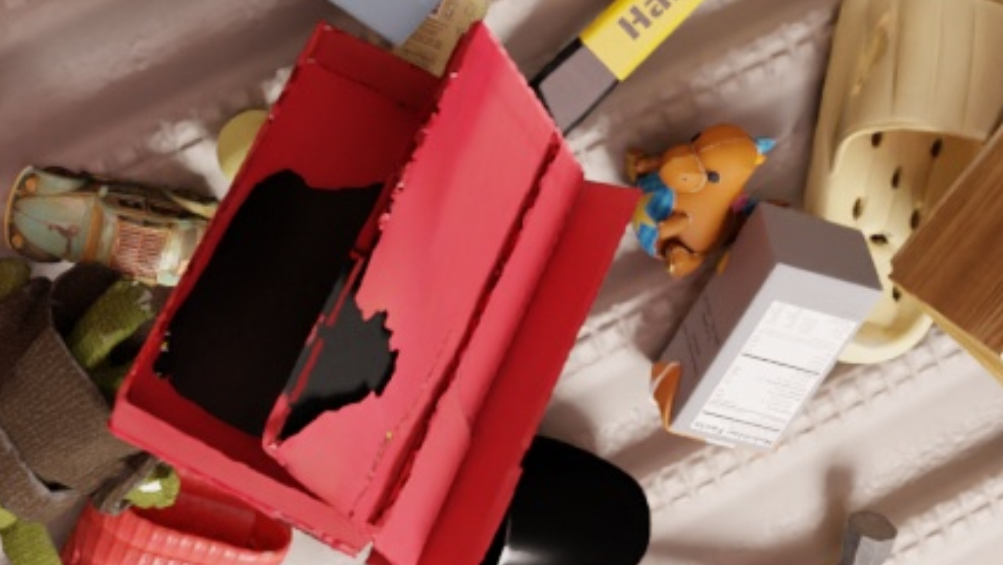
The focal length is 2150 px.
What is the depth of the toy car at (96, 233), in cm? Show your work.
Opposite edges: (4, 205), (198, 244)
Actual size ≈ 9.5 cm
Size in the image = √((198 − 4)² + (244 − 205)²) = 198 px
Distance from the camera = focal length × actual size / size in the image = 2150 × 9.5 / 198 = 103.2 cm
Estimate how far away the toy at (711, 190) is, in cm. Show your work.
Opposite edges: (702, 129), (701, 267)
Actual size ≈ 7.0 cm
Size in the image = √((702 − 701)² + (267 − 129)²) = 138 px
Distance from the camera = focal length × actual size / size in the image = 2150 × 7.0 / 138 = 109.1 cm
